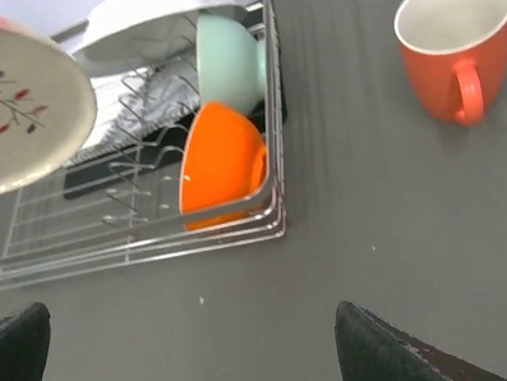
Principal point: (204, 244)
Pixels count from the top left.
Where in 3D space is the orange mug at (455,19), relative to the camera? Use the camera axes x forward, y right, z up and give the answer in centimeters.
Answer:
(41.5, 21.1, 18.8)
